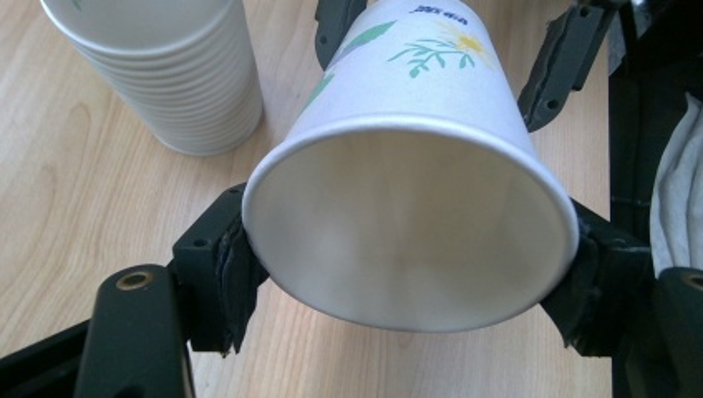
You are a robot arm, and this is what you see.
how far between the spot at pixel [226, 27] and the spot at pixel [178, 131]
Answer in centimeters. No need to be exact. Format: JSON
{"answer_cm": 7}
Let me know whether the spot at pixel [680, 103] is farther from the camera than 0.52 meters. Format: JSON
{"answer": false}
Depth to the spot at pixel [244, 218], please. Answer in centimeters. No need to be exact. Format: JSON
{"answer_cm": 8}
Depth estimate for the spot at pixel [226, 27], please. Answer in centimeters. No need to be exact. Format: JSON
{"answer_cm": 15}
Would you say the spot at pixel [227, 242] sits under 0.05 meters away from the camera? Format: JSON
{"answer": false}
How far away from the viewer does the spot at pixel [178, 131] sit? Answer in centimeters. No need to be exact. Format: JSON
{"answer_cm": 19}
